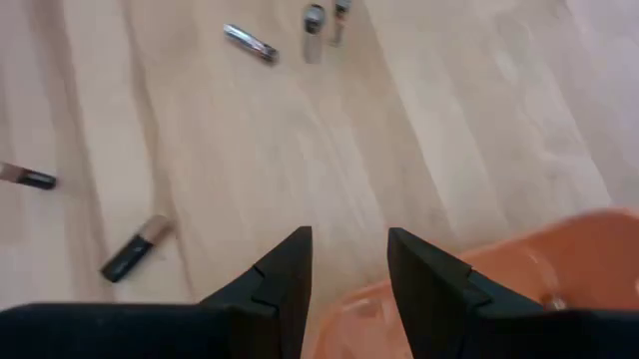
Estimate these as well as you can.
- how far apart the point at 415,333 and the point at 288,105
Use inches. Digits only.
= 7.8
- What's the 3D distance the point at 222,44 to the point at 453,41? Use inches. Digits only.
= 7.5
- depth of the point at 415,333
Use inches. Digits only.
= 3.2
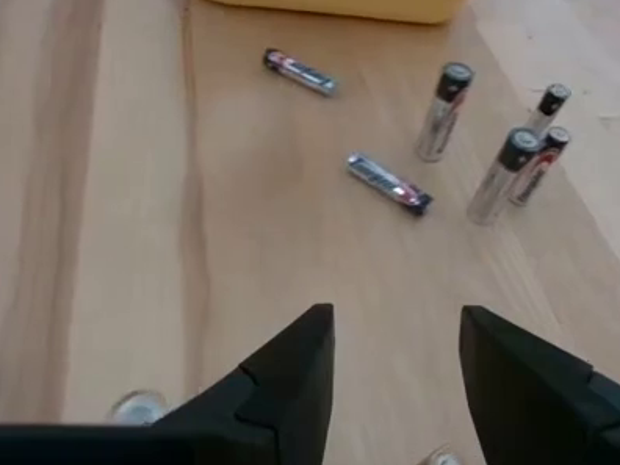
- how far apart the point at 542,68 and the point at 334,457
Use inches. Digits only.
= 10.8
- What's the 3D distance the point at 141,374 to the point at 154,143? Use inches. Digits only.
= 4.3
- depth of the point at 542,68
Use inches. Digits only.
= 12.4
